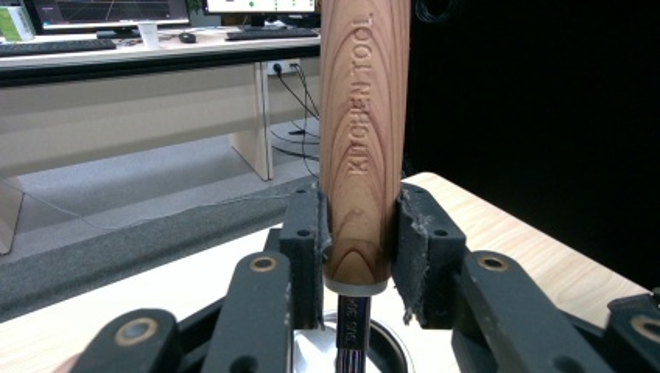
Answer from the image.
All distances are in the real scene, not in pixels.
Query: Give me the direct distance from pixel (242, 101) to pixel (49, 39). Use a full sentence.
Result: The Euclidean distance from pixel (242, 101) to pixel (49, 39) measures 33.1 in.
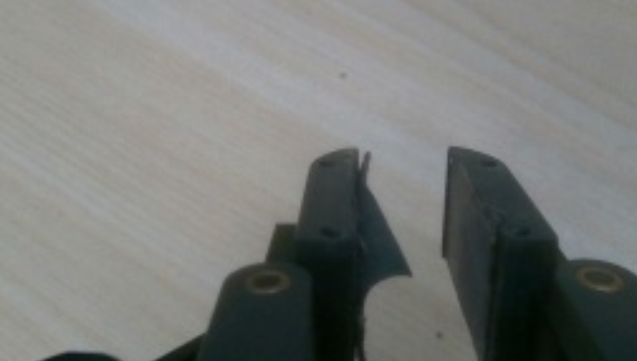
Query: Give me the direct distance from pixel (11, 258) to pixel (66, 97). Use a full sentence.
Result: The Euclidean distance from pixel (11, 258) to pixel (66, 97) measures 1.9 in.
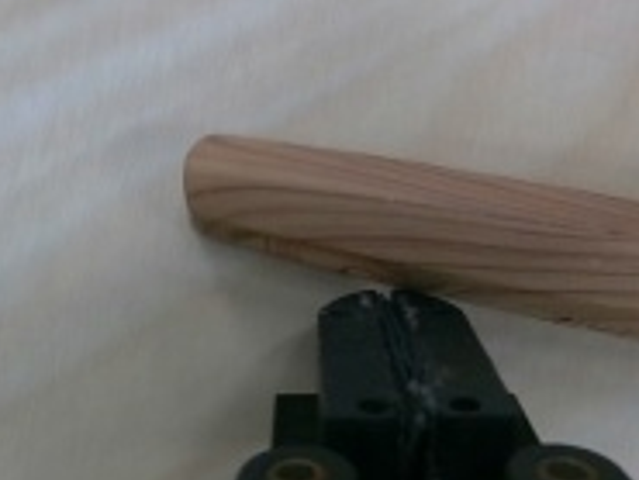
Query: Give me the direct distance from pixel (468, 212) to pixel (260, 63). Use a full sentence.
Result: The Euclidean distance from pixel (468, 212) to pixel (260, 63) measures 1.5 in.
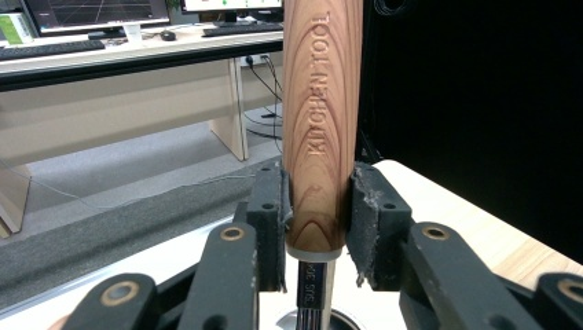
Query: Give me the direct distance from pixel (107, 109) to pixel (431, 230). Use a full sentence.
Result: The Euclidean distance from pixel (107, 109) to pixel (431, 230) measures 63.4 in.
